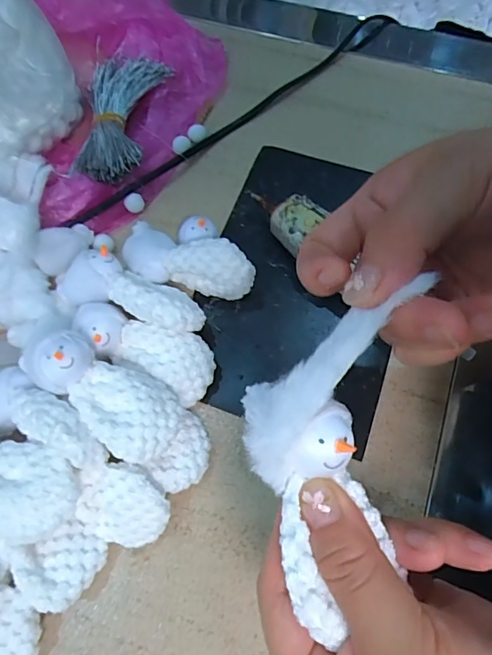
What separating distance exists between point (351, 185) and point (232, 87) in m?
0.13

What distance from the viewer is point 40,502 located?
203mm

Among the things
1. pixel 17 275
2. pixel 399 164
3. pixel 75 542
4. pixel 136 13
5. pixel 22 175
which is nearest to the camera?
pixel 399 164

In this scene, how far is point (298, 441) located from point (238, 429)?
0.12 m

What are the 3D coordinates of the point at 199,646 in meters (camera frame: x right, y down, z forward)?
(-0.023, 0.154, 0.218)

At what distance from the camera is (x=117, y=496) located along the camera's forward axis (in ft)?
0.72

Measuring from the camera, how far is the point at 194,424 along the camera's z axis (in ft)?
0.82

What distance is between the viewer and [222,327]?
283 mm

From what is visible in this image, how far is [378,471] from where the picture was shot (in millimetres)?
248

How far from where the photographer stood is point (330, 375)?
0.14m

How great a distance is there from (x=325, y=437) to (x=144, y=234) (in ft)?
0.63

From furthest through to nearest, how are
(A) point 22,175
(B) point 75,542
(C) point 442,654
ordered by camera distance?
1. (A) point 22,175
2. (B) point 75,542
3. (C) point 442,654

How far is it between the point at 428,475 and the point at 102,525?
174 millimetres

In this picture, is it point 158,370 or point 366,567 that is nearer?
point 366,567

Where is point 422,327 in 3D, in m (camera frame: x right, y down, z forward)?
(0.054, 0.000, 0.138)

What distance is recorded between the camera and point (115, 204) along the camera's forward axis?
0.31m

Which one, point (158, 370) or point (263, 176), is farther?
point (263, 176)

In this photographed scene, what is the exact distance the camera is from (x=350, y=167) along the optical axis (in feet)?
1.08

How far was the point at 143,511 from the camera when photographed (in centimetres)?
22.1

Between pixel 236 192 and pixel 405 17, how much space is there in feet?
1.69

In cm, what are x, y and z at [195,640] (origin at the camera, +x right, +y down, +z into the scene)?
(-2.4, 15.2, 21.9)

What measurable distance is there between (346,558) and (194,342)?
0.15 meters

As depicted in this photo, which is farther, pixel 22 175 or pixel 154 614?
pixel 22 175
